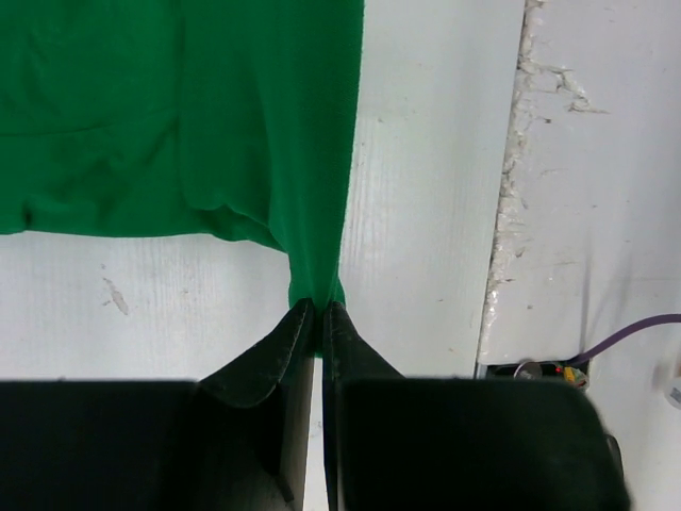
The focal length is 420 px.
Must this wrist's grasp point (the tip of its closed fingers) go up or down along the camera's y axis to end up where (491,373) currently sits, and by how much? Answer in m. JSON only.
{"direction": "down", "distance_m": 0.084}

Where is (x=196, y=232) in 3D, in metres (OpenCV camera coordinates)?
(-0.095, -0.020, 0.282)

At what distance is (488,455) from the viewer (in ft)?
0.100

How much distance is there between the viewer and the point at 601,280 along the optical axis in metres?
0.379

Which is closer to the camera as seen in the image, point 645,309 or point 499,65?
point 499,65

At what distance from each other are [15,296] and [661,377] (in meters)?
0.578

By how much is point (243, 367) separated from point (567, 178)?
34.9 cm

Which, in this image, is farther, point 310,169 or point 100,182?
point 100,182

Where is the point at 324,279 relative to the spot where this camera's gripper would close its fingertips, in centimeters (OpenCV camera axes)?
(0.1, -1.1, 0.7)

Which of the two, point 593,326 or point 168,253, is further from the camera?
point 593,326

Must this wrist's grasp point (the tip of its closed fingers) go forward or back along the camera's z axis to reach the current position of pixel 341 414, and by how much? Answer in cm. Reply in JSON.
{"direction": "back", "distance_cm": 11.6}

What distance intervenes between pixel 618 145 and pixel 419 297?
215mm

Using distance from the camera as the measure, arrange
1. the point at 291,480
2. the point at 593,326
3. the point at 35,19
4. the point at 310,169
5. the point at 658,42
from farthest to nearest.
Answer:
the point at 593,326
the point at 658,42
the point at 35,19
the point at 310,169
the point at 291,480

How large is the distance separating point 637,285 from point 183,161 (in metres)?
0.414

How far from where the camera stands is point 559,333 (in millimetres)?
381

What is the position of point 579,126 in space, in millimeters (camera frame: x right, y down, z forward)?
(199, -111, 337)

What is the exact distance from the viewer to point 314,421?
0.146 ft

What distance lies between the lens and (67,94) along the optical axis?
241mm

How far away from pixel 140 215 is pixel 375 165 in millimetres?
165

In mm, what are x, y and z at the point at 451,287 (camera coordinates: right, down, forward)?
(96, 21, 345)

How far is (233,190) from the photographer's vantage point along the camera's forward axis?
27.3cm

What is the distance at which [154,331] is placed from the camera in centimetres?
29.7

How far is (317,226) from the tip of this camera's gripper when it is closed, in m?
0.031

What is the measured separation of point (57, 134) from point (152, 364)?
0.539 feet

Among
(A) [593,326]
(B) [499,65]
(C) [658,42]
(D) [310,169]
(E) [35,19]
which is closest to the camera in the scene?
(D) [310,169]

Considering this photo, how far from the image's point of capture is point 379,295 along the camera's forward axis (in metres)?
0.331

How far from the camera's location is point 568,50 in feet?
1.048
